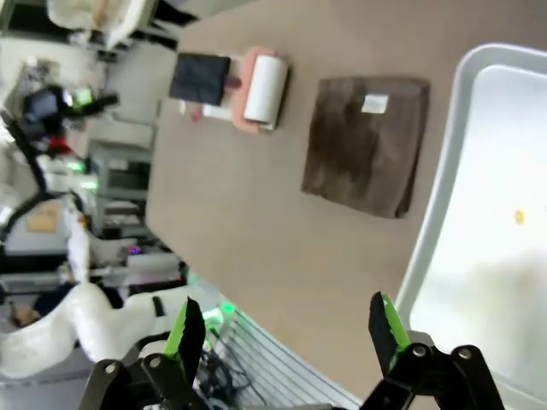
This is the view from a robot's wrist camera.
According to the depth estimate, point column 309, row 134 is 425 millimeters from the camera.
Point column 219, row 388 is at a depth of 825 millimeters.
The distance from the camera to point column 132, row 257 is 2161 millimeters.
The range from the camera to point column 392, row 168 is 336 millimeters.
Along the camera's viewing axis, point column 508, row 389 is 224 millimeters out.
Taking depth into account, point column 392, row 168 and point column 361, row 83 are 121 millimeters apart.
